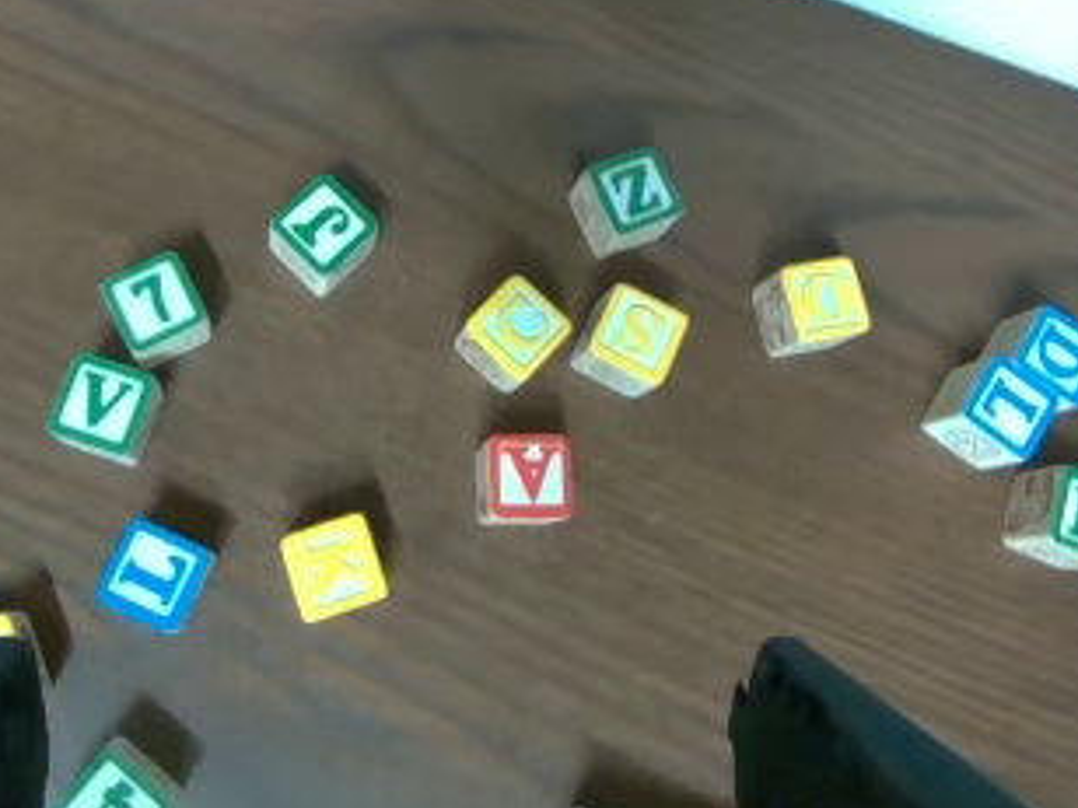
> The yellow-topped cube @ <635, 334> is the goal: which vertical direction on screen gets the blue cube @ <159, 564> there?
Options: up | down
up
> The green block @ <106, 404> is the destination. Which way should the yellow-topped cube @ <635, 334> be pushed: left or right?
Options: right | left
left
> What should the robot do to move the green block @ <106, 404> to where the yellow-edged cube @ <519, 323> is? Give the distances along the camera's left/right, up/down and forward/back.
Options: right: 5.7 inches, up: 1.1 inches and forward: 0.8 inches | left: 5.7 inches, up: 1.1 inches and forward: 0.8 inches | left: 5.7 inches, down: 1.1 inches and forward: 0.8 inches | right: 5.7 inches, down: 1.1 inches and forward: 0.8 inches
right: 5.7 inches, up: 1.1 inches and forward: 0.8 inches
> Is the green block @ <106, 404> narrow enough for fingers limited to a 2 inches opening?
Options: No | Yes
Yes
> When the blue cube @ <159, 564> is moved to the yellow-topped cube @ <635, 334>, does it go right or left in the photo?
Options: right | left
right
